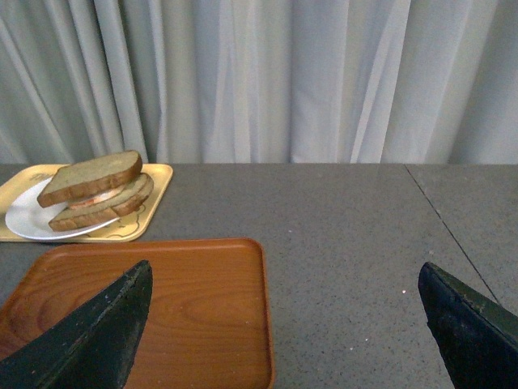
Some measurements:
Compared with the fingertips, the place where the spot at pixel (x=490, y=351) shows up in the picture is lower.
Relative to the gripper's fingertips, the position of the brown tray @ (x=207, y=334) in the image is lower.
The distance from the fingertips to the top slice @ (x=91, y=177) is 44.6cm.
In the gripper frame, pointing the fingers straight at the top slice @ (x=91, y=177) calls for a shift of 25.3cm left and 13.7cm down.
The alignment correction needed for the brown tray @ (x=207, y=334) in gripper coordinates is 6.4cm left and 23.2cm down.
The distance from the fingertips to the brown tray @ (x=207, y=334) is 28.5cm.
